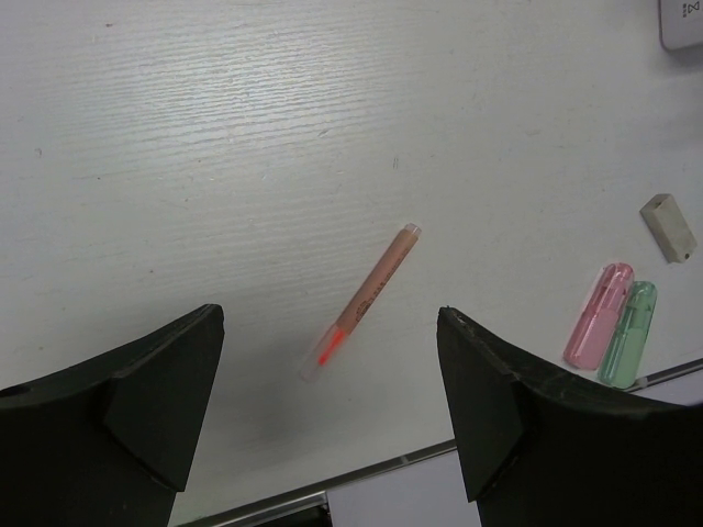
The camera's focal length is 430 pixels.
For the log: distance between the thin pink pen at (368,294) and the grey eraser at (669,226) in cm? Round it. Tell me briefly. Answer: Roughly 24 centimetres.
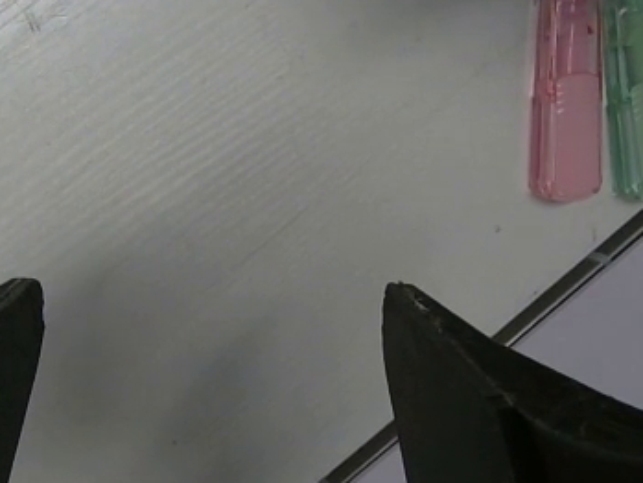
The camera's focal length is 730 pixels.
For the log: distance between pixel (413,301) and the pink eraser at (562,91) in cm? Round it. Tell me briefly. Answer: Roughly 18 centimetres.
